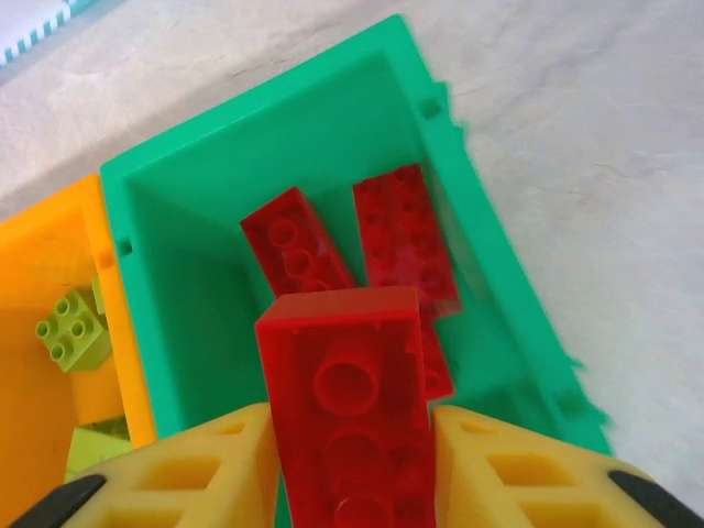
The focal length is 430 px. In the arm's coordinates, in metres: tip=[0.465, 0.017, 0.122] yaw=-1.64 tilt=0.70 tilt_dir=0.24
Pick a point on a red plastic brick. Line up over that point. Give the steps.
Red plastic brick: pixel (350, 429)
Where the gripper would land: (353, 428)
Offset right in the picture ≈ 0.001 m
Offset up in the picture ≈ 0.001 m
Picture right, in the arm's axes = (cos(yaw), sin(yaw)) = (cos(-1.64), sin(-1.64)) = (-0.069, -0.998)
Picture up, in the arm's axes = (-sin(yaw), cos(yaw)) = (0.998, -0.069)
Move = offset right × picture right + offset up × picture up = 0.001 × (-0.069, -0.998) + 0.001 × (0.998, -0.069) = (0.001, -0.001) m
Target = tip + move = (0.465, 0.017) + (0.001, -0.001) = (0.466, 0.016) m
Distance to move = √(0.001² + (-0.001)²) = 0.001 m
Lined up before the move (within 0.02 m)? 0.001 < 0.02, so yes
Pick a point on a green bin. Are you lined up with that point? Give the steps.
Green bin: pixel (330, 121)
Where the gripper would land: (353, 428)
Offset right in the picture ≈ -0.018 m
Offset up in the picture ≈ 0.100 m
Picture right, in the arm's axes = (cos(yaw), sin(yaw)) = (cos(-1.64), sin(-1.64)) = (-0.069, -0.998)
Picture up, in the arm's axes = (-sin(yaw), cos(yaw)) = (0.998, -0.069)
Move = offset right × picture right + offset up × picture up = -0.018 × (-0.069, -0.998) + 0.100 × (0.998, -0.069) = (0.101, 0.011) m
Target = tip + move = (0.465, 0.017) + (0.101, 0.011) = (0.566, 0.028) m
Distance to move = √(0.101² + 0.011²) = 0.102 m
Lined up (within 0.02 m)? 0.102 ≥ 0.02, so no
